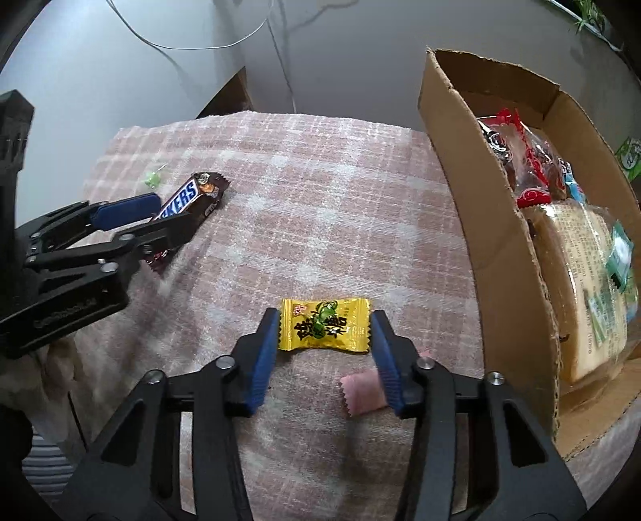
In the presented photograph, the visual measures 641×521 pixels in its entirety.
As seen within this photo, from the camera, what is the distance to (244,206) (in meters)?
0.16

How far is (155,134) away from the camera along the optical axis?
0.697ft

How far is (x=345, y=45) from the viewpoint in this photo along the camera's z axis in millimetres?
404

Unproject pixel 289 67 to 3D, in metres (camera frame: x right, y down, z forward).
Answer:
(-0.083, -0.471, 0.492)

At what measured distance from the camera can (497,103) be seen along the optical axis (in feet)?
0.50

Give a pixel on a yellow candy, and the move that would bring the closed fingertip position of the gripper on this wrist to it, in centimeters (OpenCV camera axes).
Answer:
(325, 326), offset (0.0, -0.1, -1.2)

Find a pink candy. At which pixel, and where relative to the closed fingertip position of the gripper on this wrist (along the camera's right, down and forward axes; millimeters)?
(363, 391), offset (19, 33, -20)

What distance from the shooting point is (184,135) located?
200 millimetres

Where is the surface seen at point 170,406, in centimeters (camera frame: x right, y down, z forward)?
(-5.0, 5.1, 5.8)

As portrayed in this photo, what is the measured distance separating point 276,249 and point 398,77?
1.779ft

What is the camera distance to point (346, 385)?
4.40 inches

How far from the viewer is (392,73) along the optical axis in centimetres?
44.1

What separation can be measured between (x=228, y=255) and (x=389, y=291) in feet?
0.32

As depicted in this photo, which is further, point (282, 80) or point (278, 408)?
point (282, 80)

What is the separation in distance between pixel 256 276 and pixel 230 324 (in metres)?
0.03

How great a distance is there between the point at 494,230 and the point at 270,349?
0.11 metres

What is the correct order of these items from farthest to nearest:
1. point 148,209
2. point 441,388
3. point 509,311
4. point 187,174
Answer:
point 187,174 → point 148,209 → point 509,311 → point 441,388

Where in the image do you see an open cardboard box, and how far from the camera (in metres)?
(493,225), 0.094 metres

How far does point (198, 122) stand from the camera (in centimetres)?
20.5

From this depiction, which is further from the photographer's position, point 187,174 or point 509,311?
point 187,174
